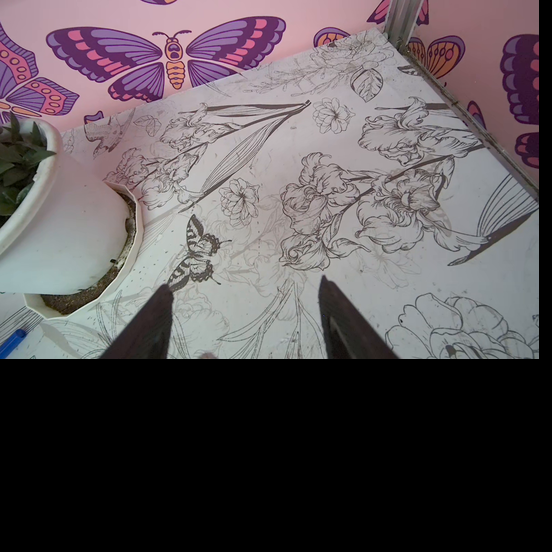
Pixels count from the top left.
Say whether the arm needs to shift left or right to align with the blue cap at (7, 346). The blue cap at (7, 346) lies to the gripper's left.
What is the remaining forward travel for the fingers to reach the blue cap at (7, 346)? Moving straight along its axis, the tool tip reaches the level of the blue cap at (7, 346) after 90 millimeters.
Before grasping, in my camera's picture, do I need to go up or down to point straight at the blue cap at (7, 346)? Aiming the end effector at the blue cap at (7, 346) requires, in the camera image, a move down.
